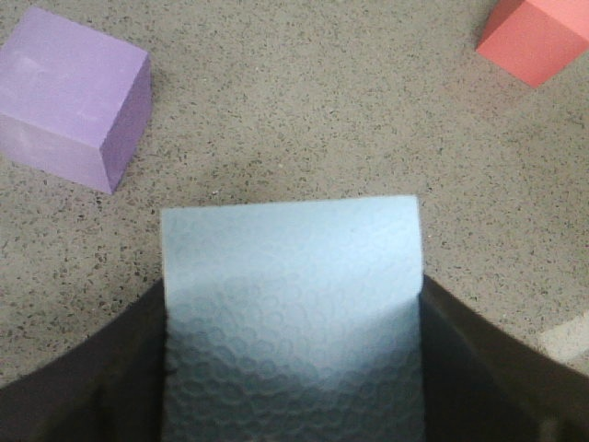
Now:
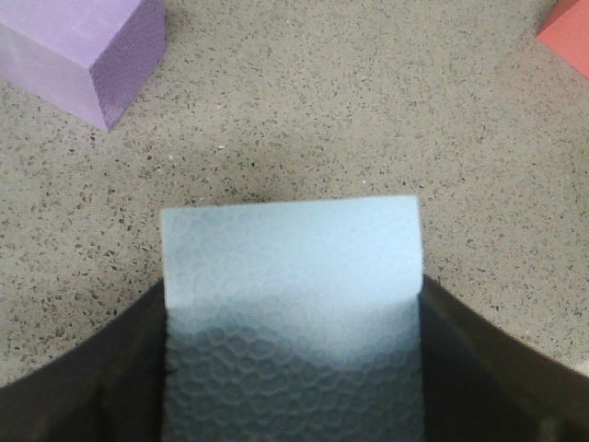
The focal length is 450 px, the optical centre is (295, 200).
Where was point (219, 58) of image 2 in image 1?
[201, 110]
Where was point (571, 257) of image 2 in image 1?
[532, 243]
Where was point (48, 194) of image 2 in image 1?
[66, 260]
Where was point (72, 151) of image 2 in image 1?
[81, 217]
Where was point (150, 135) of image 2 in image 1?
[150, 191]
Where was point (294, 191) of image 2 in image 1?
hidden
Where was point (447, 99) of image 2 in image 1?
[407, 119]
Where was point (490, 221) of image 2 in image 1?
[458, 222]
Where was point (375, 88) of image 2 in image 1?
[342, 118]
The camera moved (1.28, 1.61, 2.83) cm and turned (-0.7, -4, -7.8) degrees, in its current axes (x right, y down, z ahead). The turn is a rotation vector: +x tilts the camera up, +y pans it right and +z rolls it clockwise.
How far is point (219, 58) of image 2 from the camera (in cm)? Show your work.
Same point in image 1: (201, 110)
Lens distortion: small
Corrected for the turn = (201, 110) rotated by (0.7, 4, 7.8) degrees = (246, 96)
Disparity in y = 96 - 58 = 38 px
Pixels from centre = 96 - 200 = -104 px
Depth = (focal length * move down - pixels from centre * move ahead) / disparity = (450 * 1.61 - (-104) * 2.83) / 38 = (724.5 - (-294.32)) / 38 = 1018.82 / 38 = 26.8 cm
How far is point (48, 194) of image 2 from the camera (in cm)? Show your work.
Same point in image 1: (66, 260)
Lens distortion: small
Corrected for the turn = (66, 260) rotated by (0.7, 4, 7.8) degrees = (99, 224)
Disparity in x = 99 - 48 = 51 px
Pixels from centre = 99 - 295 = -196 px
Depth = (focal length * move right - pixels from centre * move ahead) / disparity = (450 * 1.28 - (-196) * 2.83) / 51 = (576 - (-554.68)) / 51 = 1130.68 / 51 = 22.2 cm
